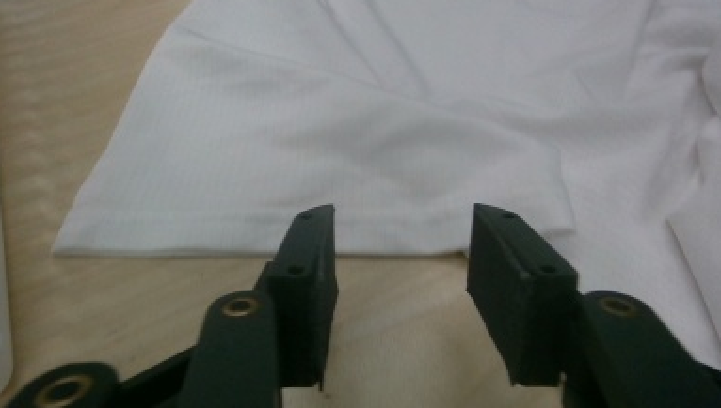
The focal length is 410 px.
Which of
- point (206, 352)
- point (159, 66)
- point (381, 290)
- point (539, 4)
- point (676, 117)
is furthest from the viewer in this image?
point (539, 4)

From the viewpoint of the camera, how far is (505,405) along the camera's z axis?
4.22 inches

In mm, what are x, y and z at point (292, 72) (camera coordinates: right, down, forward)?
(-31, -60, 187)

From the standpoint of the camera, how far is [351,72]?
0.614ft

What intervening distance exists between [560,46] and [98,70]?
0.220 meters

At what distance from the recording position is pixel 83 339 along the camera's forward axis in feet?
0.391

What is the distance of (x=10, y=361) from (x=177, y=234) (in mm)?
54

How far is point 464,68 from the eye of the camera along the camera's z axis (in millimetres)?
188

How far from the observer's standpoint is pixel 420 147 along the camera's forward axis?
0.159 meters

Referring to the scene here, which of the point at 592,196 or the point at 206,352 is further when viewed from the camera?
the point at 592,196

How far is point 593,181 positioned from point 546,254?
0.091m

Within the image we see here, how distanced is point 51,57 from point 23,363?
0.499 feet

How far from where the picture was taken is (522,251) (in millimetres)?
78

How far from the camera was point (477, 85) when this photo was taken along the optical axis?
181mm

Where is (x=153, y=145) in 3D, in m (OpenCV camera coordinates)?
(-0.082, -0.023, 0.161)

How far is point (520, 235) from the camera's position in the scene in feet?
0.271

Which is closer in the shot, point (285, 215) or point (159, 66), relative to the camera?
point (285, 215)

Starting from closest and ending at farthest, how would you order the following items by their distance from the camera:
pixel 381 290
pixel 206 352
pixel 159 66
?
pixel 206 352, pixel 381 290, pixel 159 66

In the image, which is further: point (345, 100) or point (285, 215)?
point (345, 100)

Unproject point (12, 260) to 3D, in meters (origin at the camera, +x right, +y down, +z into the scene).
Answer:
(-0.115, 0.019, 0.134)

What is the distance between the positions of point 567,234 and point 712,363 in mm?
51

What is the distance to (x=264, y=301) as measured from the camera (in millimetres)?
70

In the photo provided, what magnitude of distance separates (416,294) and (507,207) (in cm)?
4.1
